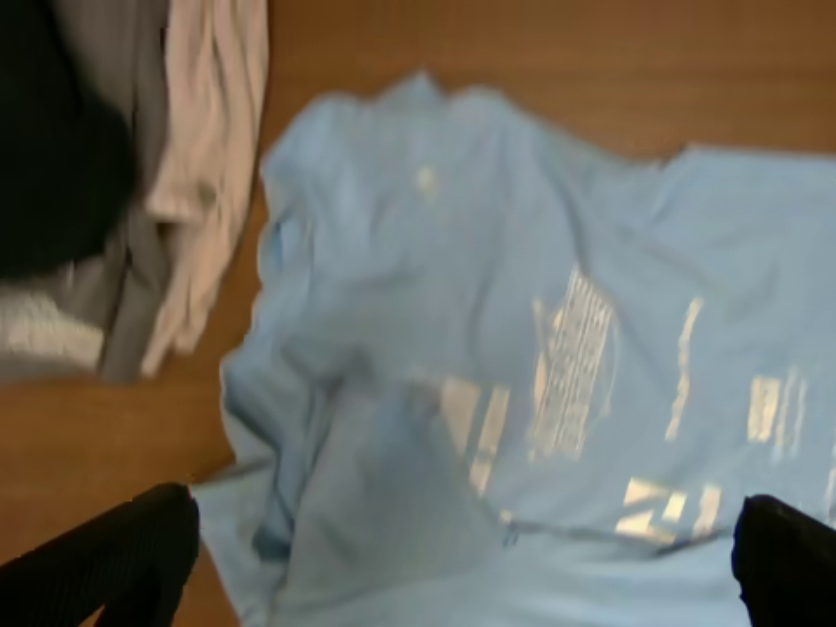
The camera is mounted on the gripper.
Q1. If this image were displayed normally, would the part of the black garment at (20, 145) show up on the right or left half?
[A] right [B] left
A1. [B]

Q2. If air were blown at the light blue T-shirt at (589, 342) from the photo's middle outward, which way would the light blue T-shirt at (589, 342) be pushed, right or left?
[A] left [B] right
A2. [B]

